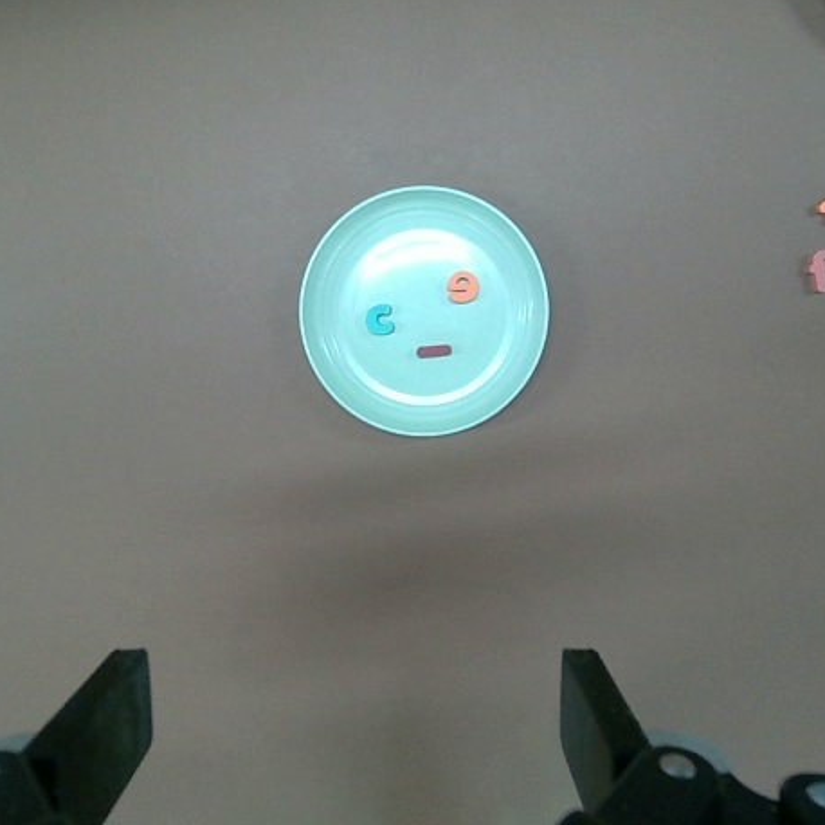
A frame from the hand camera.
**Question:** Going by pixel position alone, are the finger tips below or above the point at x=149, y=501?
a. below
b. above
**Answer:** a. below

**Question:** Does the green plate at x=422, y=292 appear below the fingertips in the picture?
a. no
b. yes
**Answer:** a. no

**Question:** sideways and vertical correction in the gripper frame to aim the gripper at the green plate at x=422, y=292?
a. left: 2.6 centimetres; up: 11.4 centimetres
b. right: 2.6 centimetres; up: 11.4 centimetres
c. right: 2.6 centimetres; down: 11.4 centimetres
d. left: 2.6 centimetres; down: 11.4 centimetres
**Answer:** b. right: 2.6 centimetres; up: 11.4 centimetres

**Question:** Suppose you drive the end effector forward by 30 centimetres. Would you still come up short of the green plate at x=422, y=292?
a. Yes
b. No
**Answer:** a. Yes

